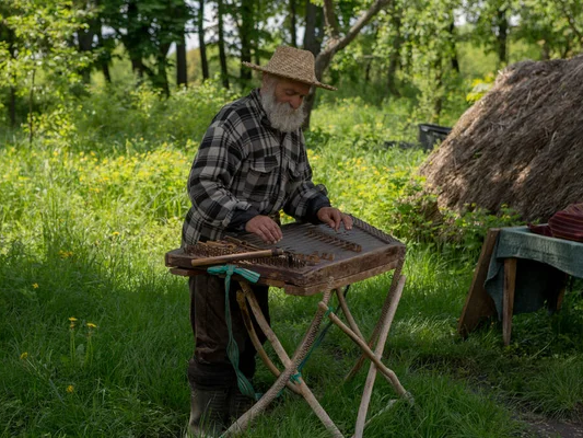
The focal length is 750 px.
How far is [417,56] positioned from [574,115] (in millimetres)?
10793

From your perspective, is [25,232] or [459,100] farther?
[459,100]

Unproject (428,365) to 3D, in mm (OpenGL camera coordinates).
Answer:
(891, -952, -4900)

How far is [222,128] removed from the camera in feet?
11.8

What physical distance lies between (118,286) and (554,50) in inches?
704

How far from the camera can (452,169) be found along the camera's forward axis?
745cm

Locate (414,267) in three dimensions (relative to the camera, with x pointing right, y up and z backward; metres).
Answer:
(1.04, -0.41, -6.39)

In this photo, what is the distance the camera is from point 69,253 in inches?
240

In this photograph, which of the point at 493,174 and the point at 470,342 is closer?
the point at 470,342

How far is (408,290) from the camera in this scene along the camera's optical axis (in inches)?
236

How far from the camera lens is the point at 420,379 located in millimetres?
4197

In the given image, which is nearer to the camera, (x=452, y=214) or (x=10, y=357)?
(x=10, y=357)

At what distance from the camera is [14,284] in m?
5.24

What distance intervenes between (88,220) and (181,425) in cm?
384

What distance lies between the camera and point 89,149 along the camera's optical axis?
36.2ft

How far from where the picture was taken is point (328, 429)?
11.0 feet

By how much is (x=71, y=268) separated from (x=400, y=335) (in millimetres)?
2553

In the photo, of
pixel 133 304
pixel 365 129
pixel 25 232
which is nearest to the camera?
pixel 133 304

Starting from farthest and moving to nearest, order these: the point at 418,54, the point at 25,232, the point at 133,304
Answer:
the point at 418,54 → the point at 25,232 → the point at 133,304

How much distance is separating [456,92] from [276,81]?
15.8 m

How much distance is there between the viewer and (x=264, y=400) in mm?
3304

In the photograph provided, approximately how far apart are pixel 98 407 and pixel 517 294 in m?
3.05

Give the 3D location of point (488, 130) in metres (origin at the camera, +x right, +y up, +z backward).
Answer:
(1.95, 0.87, -7.44)
